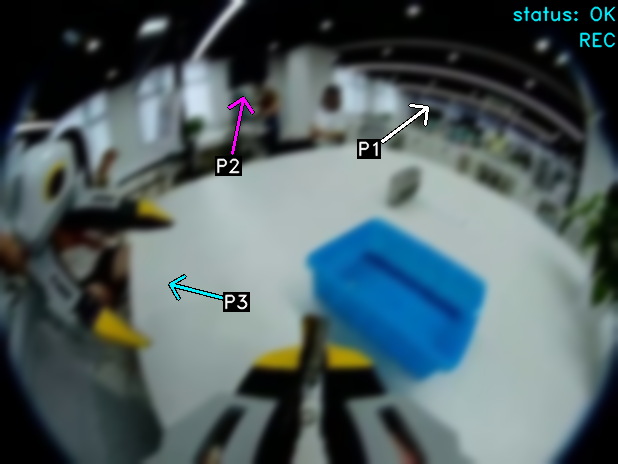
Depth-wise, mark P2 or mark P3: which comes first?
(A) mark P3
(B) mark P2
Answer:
(A) mark P3
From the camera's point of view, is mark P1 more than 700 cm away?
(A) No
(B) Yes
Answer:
(A) No
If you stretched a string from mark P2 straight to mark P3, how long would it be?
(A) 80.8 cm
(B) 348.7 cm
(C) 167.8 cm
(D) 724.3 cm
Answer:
(C) 167.8 cm
